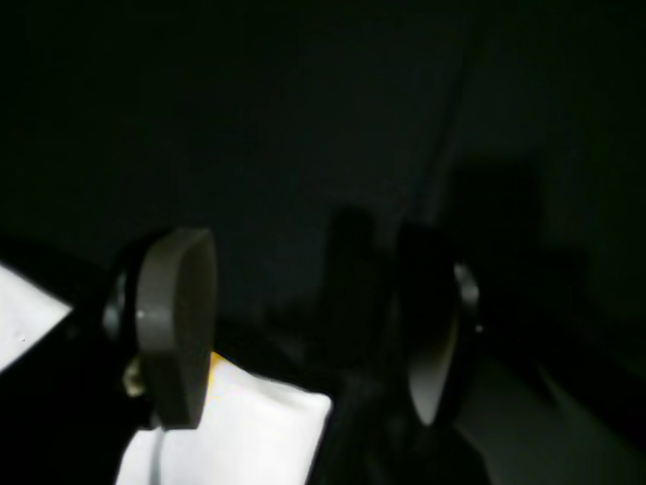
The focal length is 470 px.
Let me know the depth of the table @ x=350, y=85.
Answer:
About 27.5 cm
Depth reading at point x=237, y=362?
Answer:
About 24.0 cm
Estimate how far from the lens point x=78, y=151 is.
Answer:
About 28.2 cm
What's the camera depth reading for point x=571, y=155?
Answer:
About 25.0 cm
